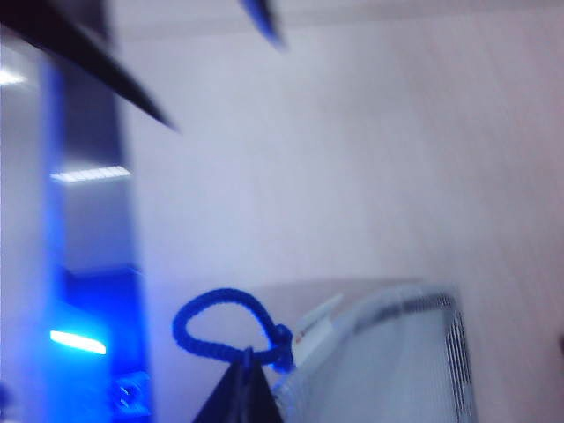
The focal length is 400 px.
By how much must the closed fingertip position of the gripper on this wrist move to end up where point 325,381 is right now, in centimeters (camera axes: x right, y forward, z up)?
(3.6, 19.1, -8.5)

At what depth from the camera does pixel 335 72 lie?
1.191 feet

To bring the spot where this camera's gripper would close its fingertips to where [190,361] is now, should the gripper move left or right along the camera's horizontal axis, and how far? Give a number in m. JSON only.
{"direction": "left", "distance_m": 0.061}

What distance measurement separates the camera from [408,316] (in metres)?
0.307

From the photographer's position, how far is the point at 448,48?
37.7 centimetres

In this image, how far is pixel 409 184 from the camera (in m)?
0.340

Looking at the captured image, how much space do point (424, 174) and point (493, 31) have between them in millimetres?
168

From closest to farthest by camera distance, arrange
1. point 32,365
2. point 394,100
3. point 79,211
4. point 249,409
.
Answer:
point 249,409 → point 32,365 → point 79,211 → point 394,100

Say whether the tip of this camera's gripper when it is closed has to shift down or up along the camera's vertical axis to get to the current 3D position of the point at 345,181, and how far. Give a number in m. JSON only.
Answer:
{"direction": "up", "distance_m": 0.062}

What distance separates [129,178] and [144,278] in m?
0.083

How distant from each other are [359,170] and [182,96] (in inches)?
6.48

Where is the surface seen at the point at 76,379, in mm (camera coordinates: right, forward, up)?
(-145, 278, -117)

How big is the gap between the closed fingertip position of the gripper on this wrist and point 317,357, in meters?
0.211

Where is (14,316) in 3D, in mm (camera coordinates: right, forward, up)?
(-196, 289, -77)

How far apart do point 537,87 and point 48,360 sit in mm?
463

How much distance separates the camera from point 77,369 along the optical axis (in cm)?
28.0

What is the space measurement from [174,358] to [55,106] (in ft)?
0.756

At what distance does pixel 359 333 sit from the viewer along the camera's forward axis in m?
0.300

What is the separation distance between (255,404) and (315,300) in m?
0.232

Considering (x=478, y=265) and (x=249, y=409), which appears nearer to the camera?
(x=249, y=409)

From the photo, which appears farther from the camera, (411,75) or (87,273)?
(411,75)

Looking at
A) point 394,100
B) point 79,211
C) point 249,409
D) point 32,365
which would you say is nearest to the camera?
point 249,409

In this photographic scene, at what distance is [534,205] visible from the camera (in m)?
0.341

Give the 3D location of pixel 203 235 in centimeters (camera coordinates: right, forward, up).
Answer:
(-6.6, 31.7, -2.0)

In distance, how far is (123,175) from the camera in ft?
1.072

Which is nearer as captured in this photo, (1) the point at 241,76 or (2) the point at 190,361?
(2) the point at 190,361

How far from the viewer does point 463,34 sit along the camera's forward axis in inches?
15.05
